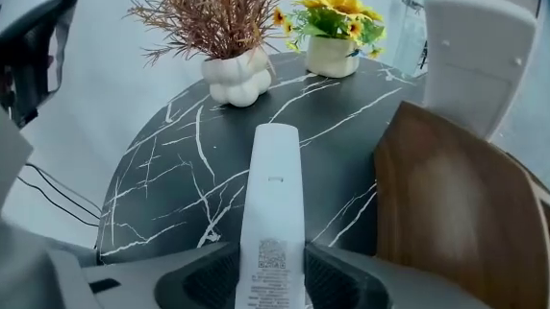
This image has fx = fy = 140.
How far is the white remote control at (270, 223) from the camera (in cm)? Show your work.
True span: about 4.4 cm
Edge pixels: (242, 223), (304, 223)
Span in pixels = 304 - 242 = 62 px
Depth = focal length * true span / span in pixels = 140 * 4.4 / 62 = 9.9 cm
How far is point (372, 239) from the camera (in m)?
0.11
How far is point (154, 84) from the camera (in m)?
0.28
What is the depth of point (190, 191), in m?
0.16
